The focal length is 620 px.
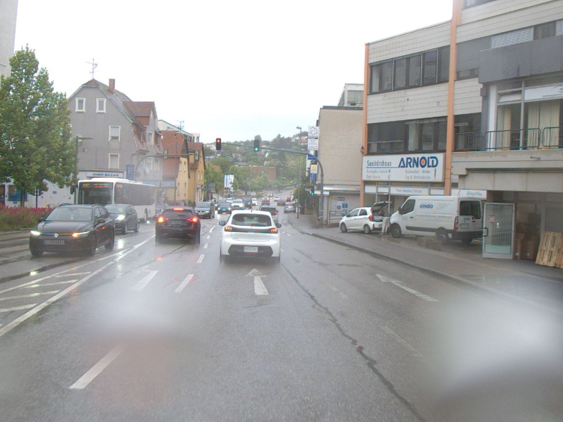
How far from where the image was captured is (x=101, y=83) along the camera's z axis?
6888 centimetres

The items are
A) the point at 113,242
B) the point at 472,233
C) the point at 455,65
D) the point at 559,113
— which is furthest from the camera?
the point at 455,65

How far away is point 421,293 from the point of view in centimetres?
1235

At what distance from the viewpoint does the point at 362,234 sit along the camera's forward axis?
116ft

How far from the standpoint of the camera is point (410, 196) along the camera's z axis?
32.4 m

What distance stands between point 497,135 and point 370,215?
12.2 metres

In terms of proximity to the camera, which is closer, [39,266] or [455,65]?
[39,266]

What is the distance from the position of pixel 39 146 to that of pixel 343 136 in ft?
92.2

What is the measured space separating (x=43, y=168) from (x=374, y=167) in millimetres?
24427

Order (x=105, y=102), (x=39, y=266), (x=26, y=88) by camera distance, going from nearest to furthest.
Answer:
1. (x=39, y=266)
2. (x=26, y=88)
3. (x=105, y=102)

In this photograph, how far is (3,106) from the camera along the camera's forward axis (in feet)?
146

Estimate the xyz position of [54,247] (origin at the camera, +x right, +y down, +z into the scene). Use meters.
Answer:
(-6.59, 1.01, 18.05)

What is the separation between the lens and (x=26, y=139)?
153ft

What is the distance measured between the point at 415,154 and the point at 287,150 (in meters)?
18.7

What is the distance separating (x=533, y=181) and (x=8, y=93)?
38009mm

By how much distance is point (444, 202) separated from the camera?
100ft

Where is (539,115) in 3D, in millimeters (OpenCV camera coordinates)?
(9791, -3442, 23595)

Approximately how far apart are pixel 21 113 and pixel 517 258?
35285 mm

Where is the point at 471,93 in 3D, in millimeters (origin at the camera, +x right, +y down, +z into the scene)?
(10074, -5964, 32873)

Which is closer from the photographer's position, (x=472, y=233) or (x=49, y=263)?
(x=49, y=263)

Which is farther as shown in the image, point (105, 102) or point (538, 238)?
point (105, 102)

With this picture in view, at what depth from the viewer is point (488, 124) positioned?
987 inches

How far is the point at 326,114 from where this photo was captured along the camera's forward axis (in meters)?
60.7
